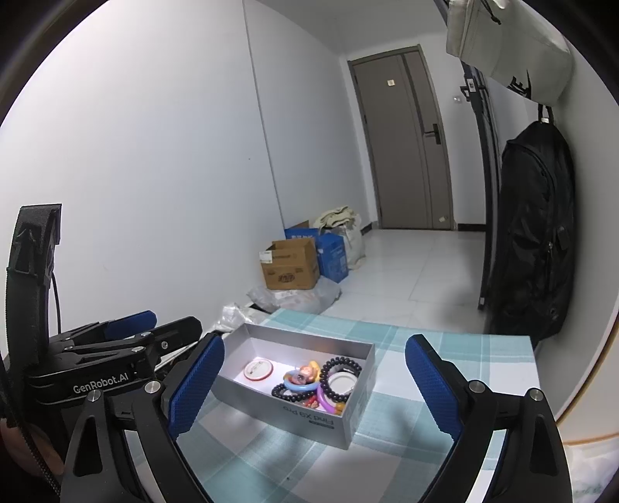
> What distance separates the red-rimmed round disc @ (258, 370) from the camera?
11.7 in
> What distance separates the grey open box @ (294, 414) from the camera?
7.0 in
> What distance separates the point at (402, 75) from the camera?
66.2 in
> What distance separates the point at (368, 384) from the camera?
8.6 in
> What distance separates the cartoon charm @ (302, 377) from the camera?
9.5 in
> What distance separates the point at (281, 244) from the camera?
50.7 in
